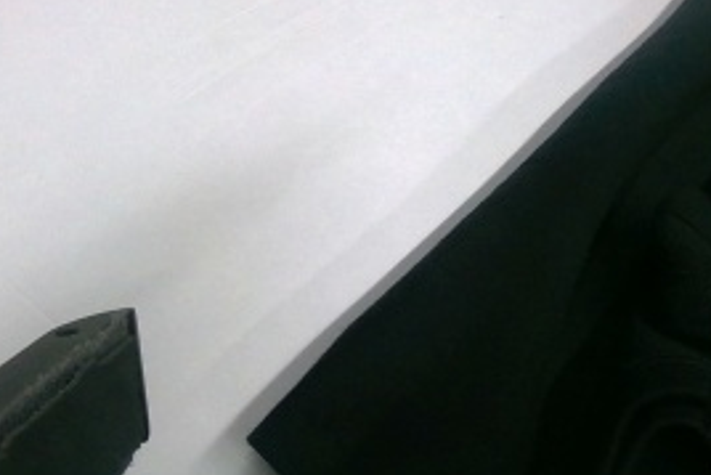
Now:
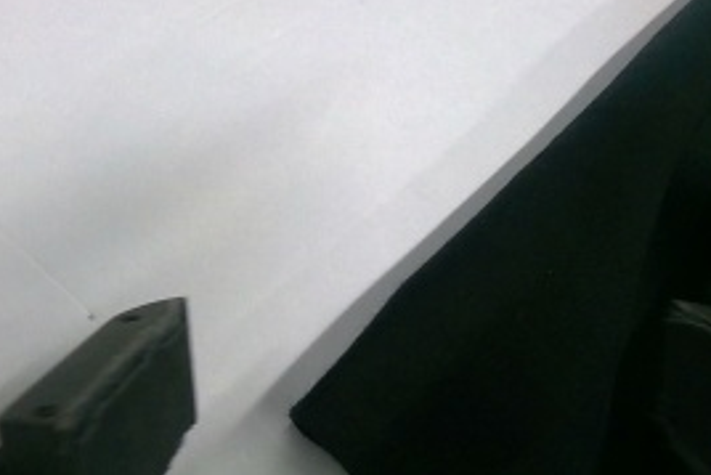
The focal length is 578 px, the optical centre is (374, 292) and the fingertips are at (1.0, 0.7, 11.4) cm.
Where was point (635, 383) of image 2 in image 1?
[560, 413]
